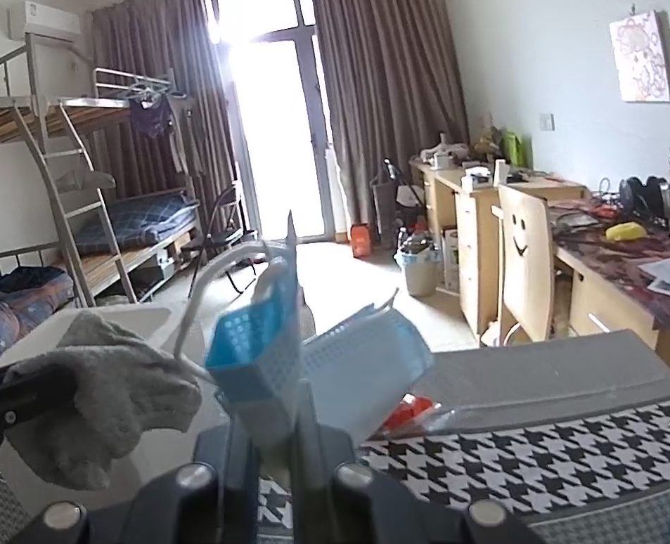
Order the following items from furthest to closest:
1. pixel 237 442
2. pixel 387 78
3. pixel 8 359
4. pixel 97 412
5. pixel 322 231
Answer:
pixel 322 231 → pixel 387 78 → pixel 8 359 → pixel 97 412 → pixel 237 442

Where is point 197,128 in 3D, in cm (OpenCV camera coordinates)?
(-120.0, -129.3, 356.9)

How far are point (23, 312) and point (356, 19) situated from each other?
3.375 metres

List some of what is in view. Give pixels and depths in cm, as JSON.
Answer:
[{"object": "cloth", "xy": [552, 457], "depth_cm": 34.9}, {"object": "face masks", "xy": [263, 344], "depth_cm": 8.1}, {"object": "grey sock", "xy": [109, 393], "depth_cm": 17.9}, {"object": "foam box", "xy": [144, 320], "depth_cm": 38.1}]

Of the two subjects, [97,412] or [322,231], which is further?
[322,231]

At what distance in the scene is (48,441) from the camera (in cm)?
16.0

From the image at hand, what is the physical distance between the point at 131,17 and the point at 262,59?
1.393 metres

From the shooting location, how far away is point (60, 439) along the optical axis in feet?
0.541

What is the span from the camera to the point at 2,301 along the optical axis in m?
1.445

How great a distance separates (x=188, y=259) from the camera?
139.80 inches

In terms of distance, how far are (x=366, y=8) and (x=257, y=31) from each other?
3.384ft

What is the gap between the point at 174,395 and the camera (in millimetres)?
223

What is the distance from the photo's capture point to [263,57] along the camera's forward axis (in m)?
3.597

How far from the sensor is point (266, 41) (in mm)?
3541

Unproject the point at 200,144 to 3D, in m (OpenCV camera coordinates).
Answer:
(-1.184, -1.157, 3.618)

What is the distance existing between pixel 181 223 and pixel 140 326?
3.219 meters

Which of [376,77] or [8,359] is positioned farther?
[376,77]

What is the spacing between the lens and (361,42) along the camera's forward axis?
3.373m
